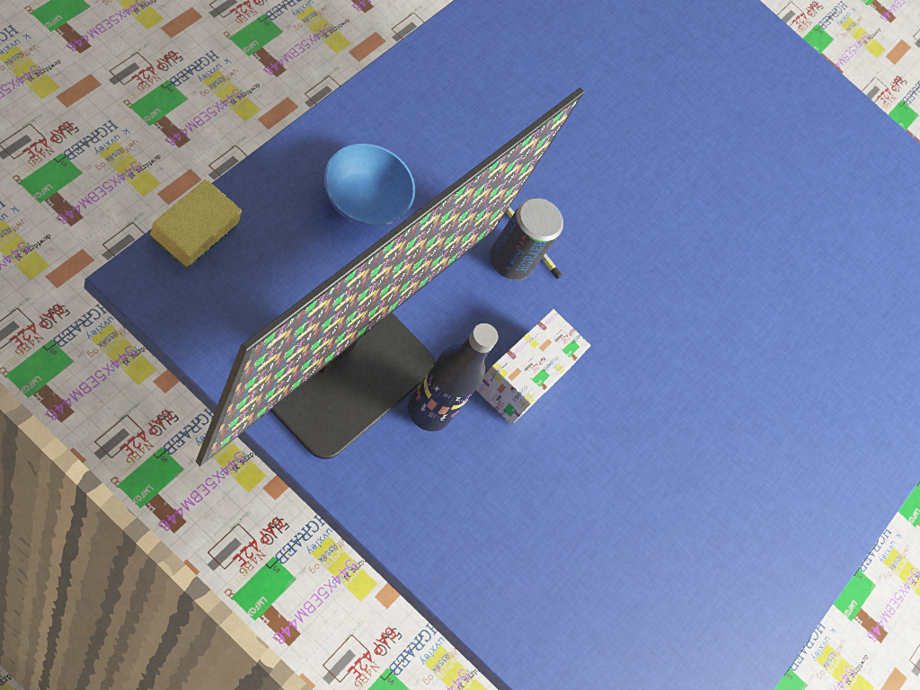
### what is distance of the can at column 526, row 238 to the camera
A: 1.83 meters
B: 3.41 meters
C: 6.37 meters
A

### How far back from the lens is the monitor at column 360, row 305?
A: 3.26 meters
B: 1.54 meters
B

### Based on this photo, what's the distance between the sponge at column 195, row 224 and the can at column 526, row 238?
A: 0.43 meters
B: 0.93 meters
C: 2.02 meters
A

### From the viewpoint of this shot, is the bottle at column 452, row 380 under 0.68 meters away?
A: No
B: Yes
A

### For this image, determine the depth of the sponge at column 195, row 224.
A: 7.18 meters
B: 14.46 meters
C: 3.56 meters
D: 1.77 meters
D

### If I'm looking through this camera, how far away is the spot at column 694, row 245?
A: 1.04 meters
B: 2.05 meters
B

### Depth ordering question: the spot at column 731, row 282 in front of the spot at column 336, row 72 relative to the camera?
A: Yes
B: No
A

